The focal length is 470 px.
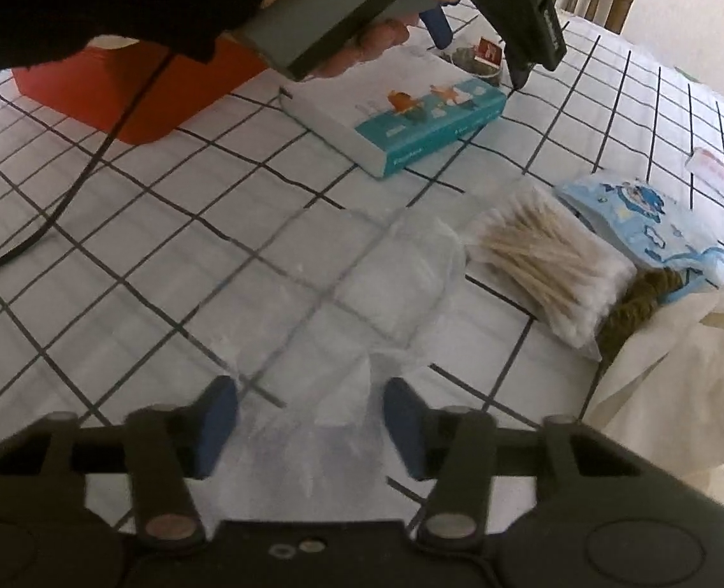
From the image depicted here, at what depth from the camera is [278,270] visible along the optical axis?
0.20m

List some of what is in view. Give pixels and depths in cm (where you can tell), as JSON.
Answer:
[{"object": "clear plastic pack", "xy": [387, 285]}, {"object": "red container", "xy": [145, 91], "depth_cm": 21.3}, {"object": "blue cartoon-print pack", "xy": [636, 215], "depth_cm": 22.9}]

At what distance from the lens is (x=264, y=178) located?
23.1 centimetres

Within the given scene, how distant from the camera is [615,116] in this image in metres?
0.32

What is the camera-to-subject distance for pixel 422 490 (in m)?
0.15

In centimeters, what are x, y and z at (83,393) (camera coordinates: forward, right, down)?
(15.5, -10.5, 3.9)

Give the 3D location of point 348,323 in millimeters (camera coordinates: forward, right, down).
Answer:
(187, -5, 12)

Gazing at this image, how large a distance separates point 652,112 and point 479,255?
0.28m

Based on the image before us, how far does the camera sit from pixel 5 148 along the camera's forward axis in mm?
236

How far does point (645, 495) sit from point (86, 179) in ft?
0.87

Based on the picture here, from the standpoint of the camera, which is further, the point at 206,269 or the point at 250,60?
the point at 250,60

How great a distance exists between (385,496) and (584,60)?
16.24 inches

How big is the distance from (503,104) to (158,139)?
0.21 metres

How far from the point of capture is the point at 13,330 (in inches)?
6.51

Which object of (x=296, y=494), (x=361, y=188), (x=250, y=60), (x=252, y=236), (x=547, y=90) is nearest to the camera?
(x=296, y=494)

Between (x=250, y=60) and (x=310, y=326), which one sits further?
(x=250, y=60)

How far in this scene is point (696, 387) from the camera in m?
0.14

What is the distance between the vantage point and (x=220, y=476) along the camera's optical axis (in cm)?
14.6
